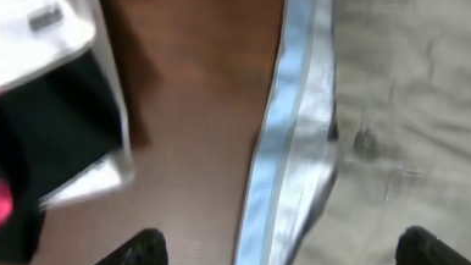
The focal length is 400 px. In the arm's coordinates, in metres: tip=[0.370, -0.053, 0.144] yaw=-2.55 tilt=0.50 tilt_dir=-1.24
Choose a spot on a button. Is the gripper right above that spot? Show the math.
Button: at (365, 145)
Spot straight below the gripper: (247, 169)
Gap right in the picture: about 0.076 m
Gap up in the picture: about 0.015 m
Picture right, in the arm's axes = (cos(yaw), sin(yaw)) = (cos(-2.55), sin(-2.55)) = (-0.830, -0.558)
Picture up, in the arm's axes = (-sin(yaw), cos(yaw)) = (0.558, -0.830)
Move = gap right * picture right + gap up * picture up = 0.076 * (-0.830, -0.558) + 0.015 * (0.558, -0.830) = (-0.055, -0.055) m
Target = tip + move = (0.370, -0.053) + (-0.055, -0.055) = (0.315, -0.108) m
Distance to move = sqrt((-0.055)^2 + (-0.055)^2) = 0.078 m
Lined up (within 0.02 m)? 0.078 >= 0.02, so no
